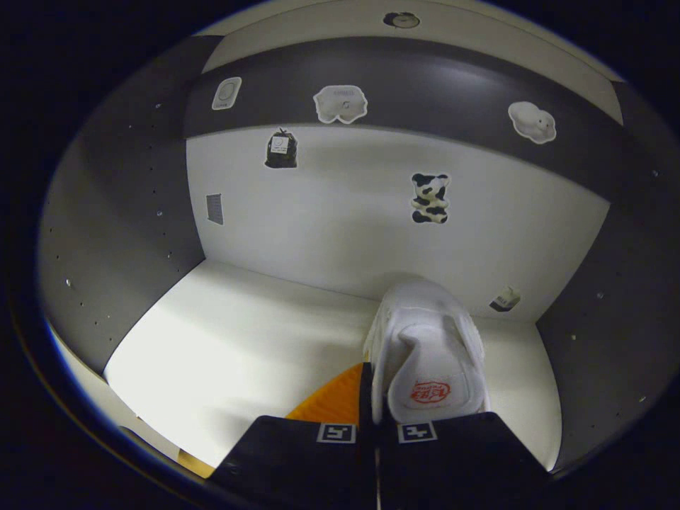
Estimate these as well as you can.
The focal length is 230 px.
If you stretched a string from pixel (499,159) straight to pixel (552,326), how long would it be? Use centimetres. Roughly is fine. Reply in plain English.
The segment joining pixel (499,159) and pixel (552,326) has a length of 23 centimetres.
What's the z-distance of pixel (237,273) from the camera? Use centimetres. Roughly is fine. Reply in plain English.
Pixel (237,273) sits 30 centimetres from the camera.
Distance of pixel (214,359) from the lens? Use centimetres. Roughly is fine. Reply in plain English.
Seen from the camera, pixel (214,359) lies at a depth of 18 centimetres.
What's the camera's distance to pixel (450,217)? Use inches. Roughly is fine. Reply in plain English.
The distance between the lens and pixel (450,217) is 7 inches.
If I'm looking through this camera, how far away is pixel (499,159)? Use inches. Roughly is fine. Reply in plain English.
Pixel (499,159) has a depth from the camera of 5 inches.
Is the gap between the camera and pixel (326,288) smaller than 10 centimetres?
no
